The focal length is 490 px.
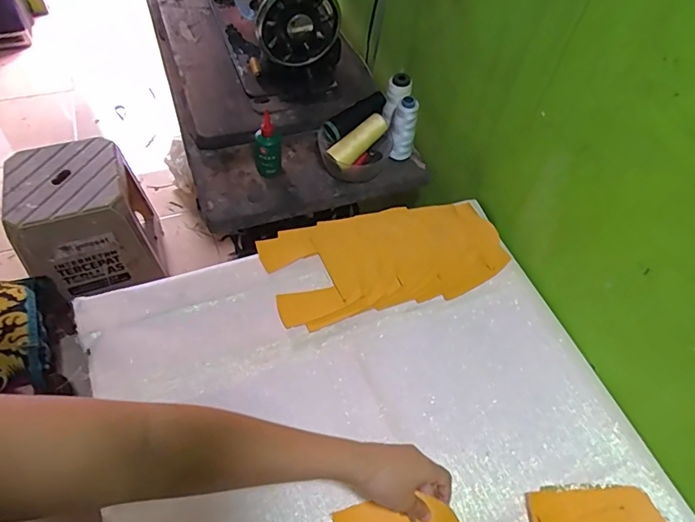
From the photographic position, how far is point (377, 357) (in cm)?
64.8

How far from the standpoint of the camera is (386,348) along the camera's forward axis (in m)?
0.655

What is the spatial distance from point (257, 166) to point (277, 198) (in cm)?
7.7

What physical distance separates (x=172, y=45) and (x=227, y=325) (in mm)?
639

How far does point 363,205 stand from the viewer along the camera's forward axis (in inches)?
32.78

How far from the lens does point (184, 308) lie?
66.2cm

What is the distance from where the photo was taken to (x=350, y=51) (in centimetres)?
99.1

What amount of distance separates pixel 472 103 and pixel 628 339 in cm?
40.4

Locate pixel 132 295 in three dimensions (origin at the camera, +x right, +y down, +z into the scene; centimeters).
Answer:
(-28.9, 4.6, 65.8)

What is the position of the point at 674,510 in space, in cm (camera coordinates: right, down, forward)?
(36.0, 27.3, 56.1)

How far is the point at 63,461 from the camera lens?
0.292 metres

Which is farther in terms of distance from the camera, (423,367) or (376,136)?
(376,136)

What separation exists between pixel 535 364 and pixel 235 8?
945mm

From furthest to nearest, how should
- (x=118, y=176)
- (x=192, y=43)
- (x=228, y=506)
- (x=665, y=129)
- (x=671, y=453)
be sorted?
(x=118, y=176) → (x=192, y=43) → (x=671, y=453) → (x=228, y=506) → (x=665, y=129)

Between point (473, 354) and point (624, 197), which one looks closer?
point (624, 197)

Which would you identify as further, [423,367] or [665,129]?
[423,367]

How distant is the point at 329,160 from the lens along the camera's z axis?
81.7 centimetres

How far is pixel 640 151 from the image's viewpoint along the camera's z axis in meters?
0.510

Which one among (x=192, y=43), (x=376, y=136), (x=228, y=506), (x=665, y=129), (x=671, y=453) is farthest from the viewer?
(x=192, y=43)

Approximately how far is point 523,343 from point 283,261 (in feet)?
1.157

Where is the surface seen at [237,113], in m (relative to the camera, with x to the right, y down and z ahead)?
(-0.210, -0.281, 0.919)

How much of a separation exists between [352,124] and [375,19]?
0.286 metres

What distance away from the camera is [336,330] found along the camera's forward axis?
0.665 meters
